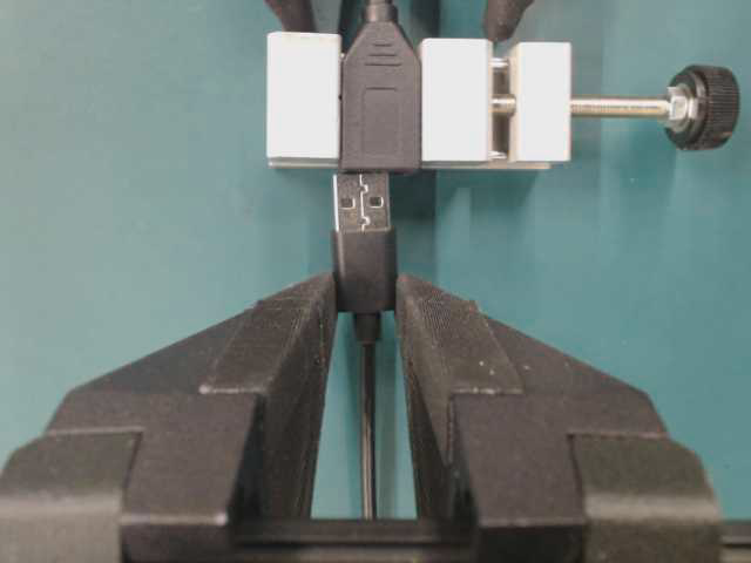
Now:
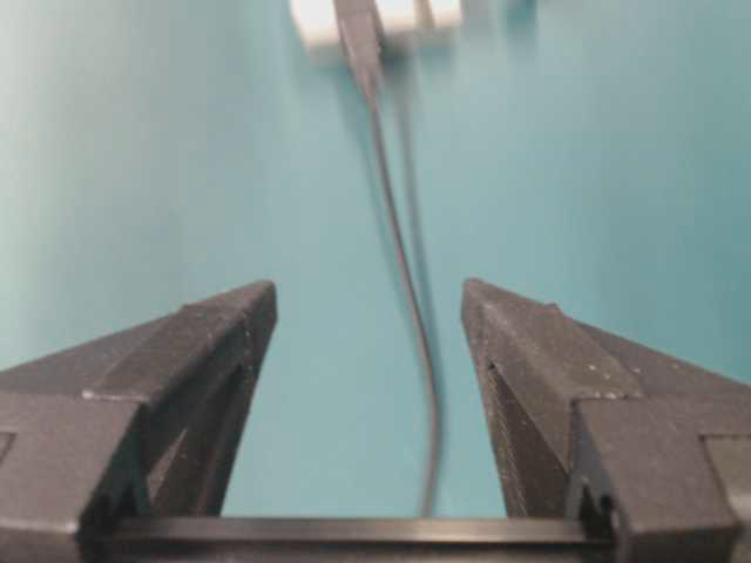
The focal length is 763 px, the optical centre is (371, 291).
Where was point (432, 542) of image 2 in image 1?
on the gripper
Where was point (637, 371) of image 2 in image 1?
on the gripper
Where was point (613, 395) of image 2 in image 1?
on the gripper
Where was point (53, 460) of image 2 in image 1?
on the gripper
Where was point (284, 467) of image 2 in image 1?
out of view
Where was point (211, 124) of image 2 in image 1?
[93, 256]
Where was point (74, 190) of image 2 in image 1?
out of view
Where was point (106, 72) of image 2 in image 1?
out of view
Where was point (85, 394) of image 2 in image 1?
on the gripper
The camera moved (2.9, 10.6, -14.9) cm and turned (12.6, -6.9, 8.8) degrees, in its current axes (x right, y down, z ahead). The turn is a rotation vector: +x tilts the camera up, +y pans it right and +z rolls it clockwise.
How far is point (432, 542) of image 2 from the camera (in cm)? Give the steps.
Match in image 1: it moves with the camera, so can't triangulate
Depth ≈ 7.3 cm
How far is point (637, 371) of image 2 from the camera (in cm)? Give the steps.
Match in image 1: it moves with the camera, so can't triangulate
Depth ≈ 9.2 cm
